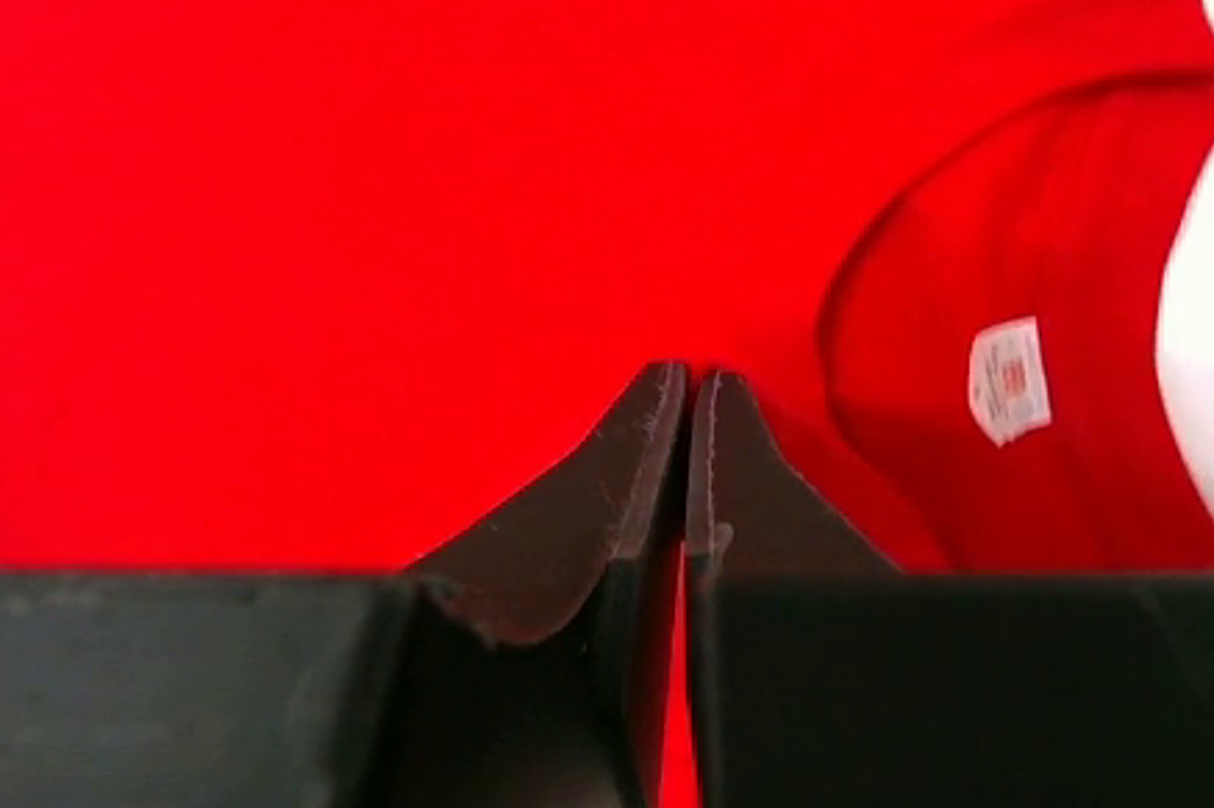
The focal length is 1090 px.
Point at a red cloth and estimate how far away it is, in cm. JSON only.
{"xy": [406, 70], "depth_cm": 32.0}
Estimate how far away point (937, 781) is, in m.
0.03
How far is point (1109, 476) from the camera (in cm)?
26.5
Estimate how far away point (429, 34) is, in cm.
31.6
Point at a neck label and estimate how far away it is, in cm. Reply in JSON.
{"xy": [1012, 379], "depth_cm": 26.8}
